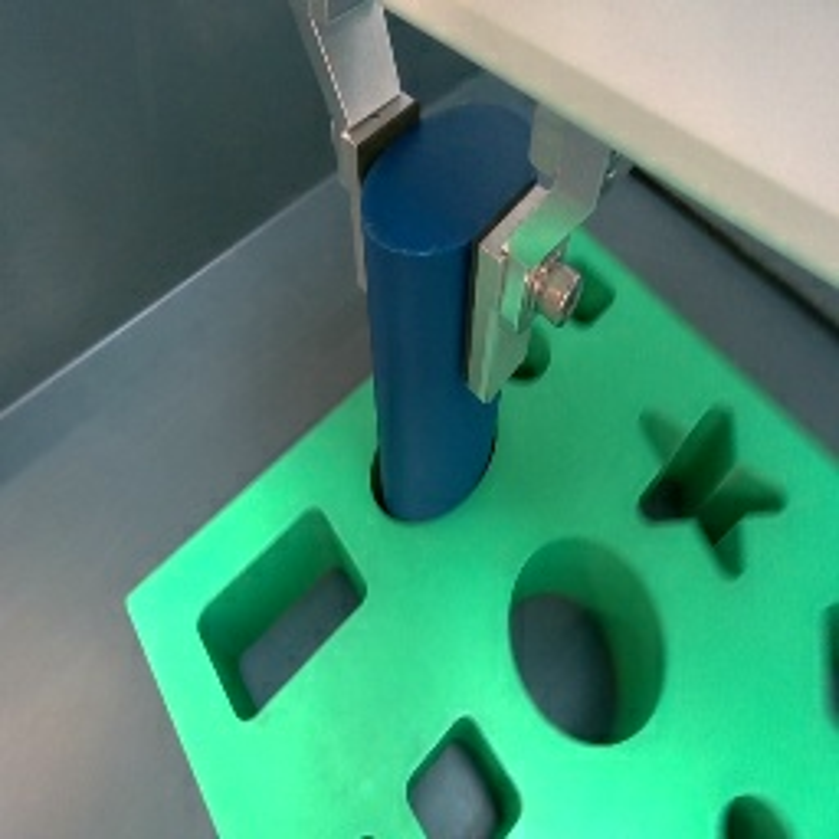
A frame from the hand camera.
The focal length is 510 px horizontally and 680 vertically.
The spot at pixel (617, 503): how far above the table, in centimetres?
~4.9 cm
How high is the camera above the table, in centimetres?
~22.4 cm
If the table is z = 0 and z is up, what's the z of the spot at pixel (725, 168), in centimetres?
~18.2 cm
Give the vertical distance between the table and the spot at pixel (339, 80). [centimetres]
~15.6 cm
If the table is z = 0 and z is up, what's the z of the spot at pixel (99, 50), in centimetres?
~9.9 cm
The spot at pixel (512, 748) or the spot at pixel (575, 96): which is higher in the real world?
The spot at pixel (575, 96)
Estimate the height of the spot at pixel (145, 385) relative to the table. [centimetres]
~0.0 cm
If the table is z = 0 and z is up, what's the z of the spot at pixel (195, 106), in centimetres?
~6.7 cm
